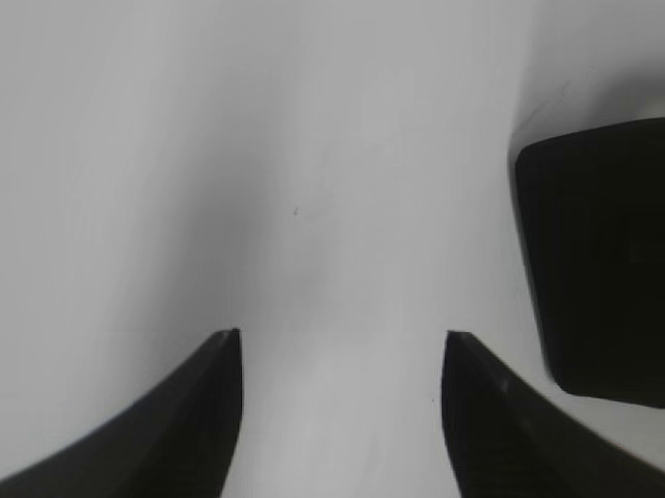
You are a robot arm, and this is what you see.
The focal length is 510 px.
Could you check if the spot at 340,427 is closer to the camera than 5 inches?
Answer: No
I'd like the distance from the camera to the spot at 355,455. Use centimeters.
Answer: About 28.4 centimeters
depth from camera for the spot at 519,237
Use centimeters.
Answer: About 30.1 centimeters
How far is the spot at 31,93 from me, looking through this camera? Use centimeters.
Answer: About 29.8 centimeters
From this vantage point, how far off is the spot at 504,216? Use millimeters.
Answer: About 304 millimeters
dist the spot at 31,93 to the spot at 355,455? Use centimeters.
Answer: About 27.7 centimeters
